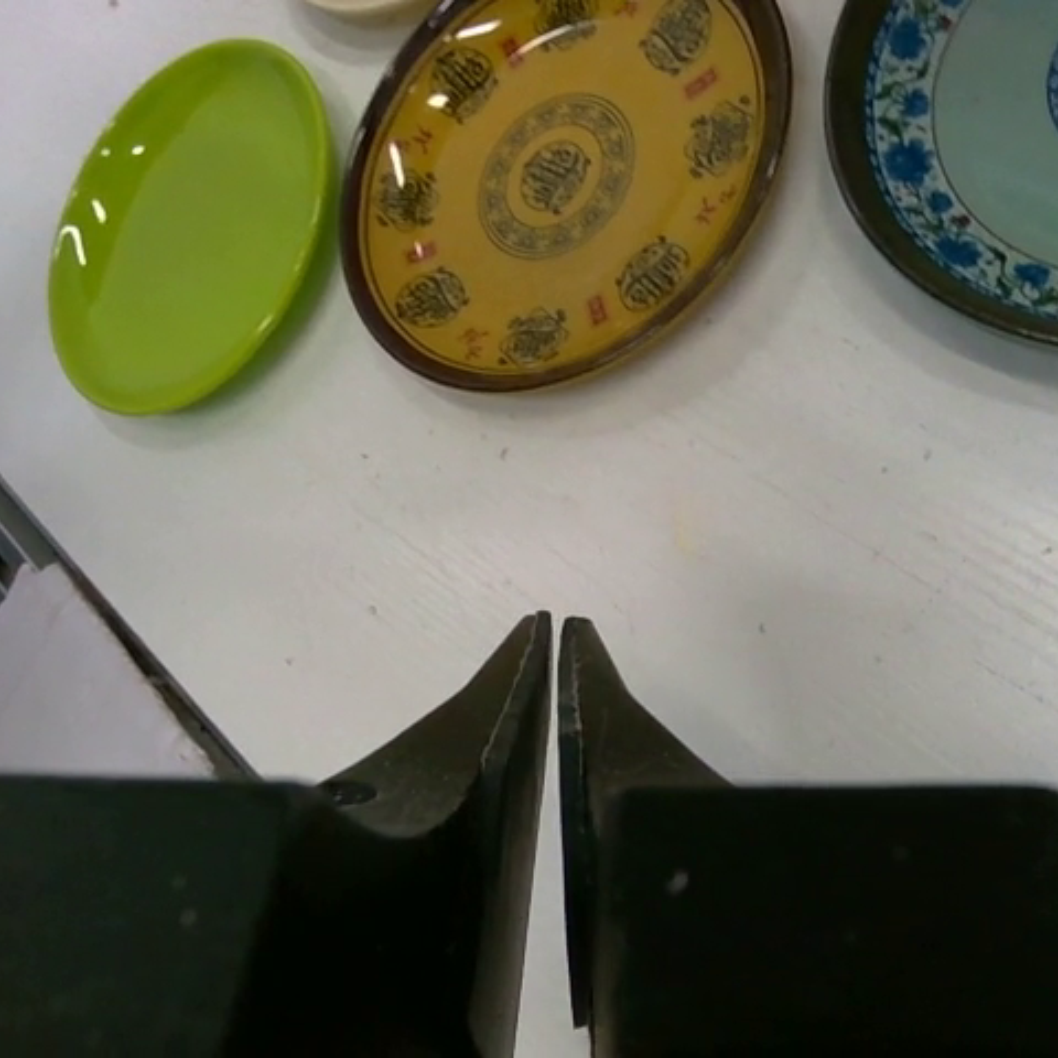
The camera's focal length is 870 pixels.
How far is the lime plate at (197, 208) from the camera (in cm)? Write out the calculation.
Real size ≈ 15.0 cm
Opposite edges: (102, 404), (279, 49)
Apparent size = √((279 - 102)² + (404 - 49)²) = 397 px
Depth = focal length × real size / apparent size = 870 × 15.0 / 397 = 32.9 cm
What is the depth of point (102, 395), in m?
0.34
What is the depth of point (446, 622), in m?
0.26
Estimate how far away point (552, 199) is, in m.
0.27
